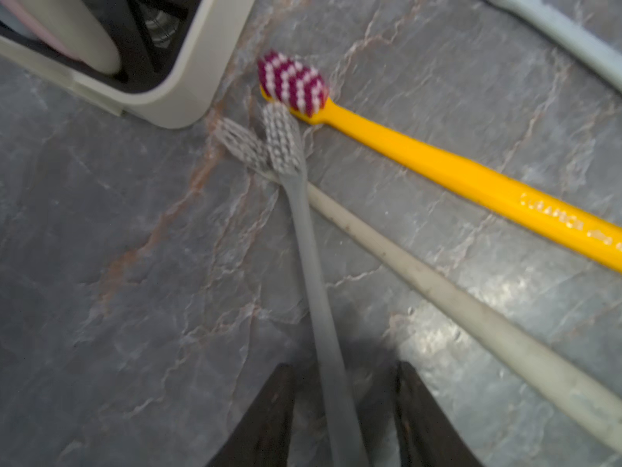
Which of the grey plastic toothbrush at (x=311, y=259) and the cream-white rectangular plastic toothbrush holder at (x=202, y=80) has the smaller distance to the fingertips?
the grey plastic toothbrush
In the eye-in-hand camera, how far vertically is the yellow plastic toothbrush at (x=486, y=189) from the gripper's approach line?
5.9 cm up
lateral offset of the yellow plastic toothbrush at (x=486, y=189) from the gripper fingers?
5.2 cm right
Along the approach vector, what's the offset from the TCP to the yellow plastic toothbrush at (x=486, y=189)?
2.5 cm
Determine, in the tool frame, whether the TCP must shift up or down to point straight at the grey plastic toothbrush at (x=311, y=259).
up
